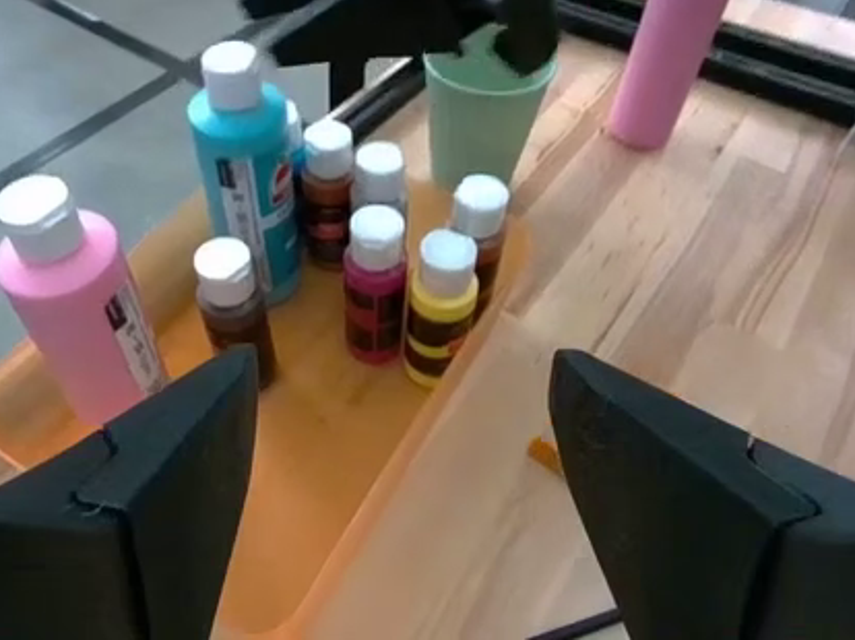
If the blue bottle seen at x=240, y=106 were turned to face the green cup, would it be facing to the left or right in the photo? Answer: Right.
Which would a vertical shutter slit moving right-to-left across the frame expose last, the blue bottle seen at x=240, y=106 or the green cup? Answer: The blue bottle.
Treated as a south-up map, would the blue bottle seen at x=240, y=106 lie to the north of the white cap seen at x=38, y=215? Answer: No.
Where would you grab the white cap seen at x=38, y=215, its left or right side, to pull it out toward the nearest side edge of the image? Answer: Left.
